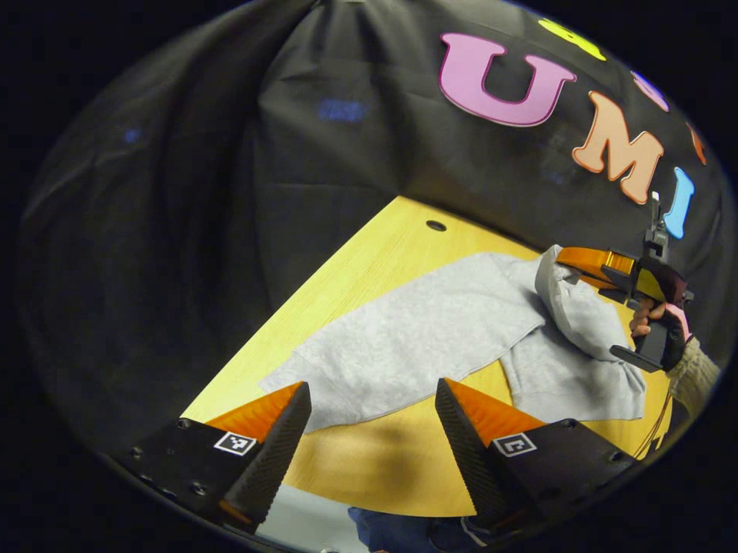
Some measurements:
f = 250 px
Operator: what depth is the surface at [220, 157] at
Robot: Maybe 39.4 cm.
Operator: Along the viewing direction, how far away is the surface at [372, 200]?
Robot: Looks like 66.8 cm.
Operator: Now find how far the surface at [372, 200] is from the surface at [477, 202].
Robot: Just about 29.4 cm.
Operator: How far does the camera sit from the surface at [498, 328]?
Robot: It's 32.7 cm away.
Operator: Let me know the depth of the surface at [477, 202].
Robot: Depth: 59.5 cm.
